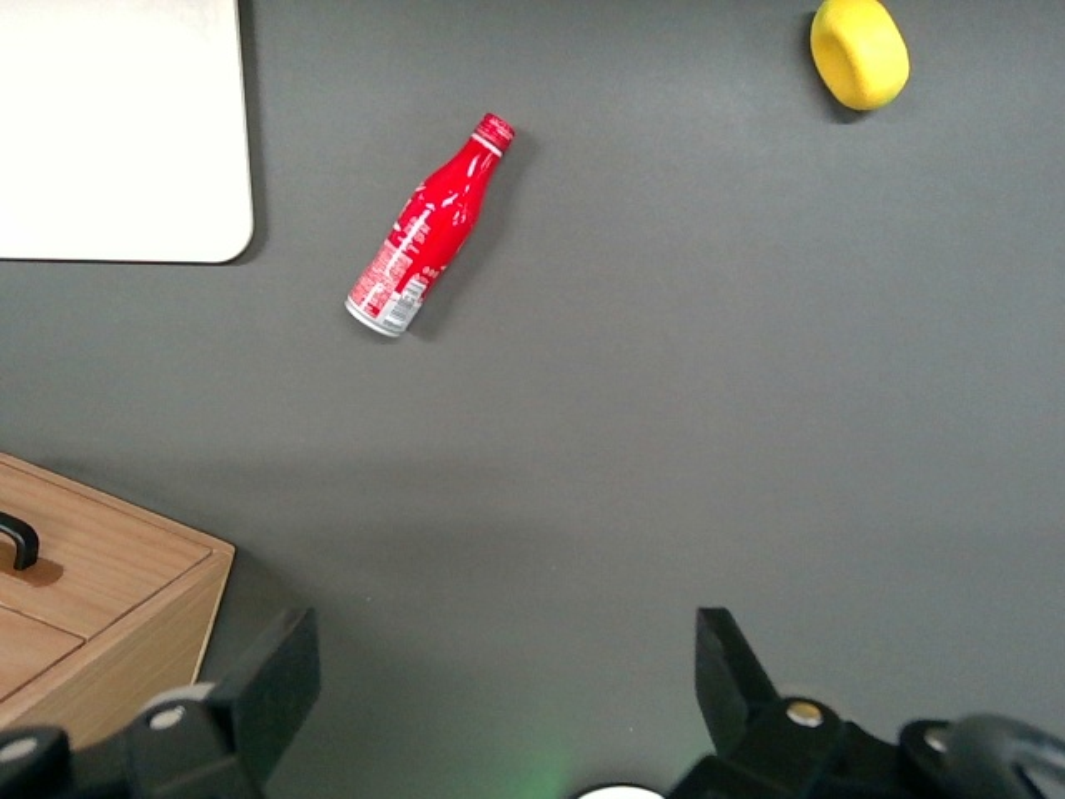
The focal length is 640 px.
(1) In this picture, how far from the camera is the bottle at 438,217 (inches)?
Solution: 18.9
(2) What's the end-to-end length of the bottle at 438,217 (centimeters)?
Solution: 18.6
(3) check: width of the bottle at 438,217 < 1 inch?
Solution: No.
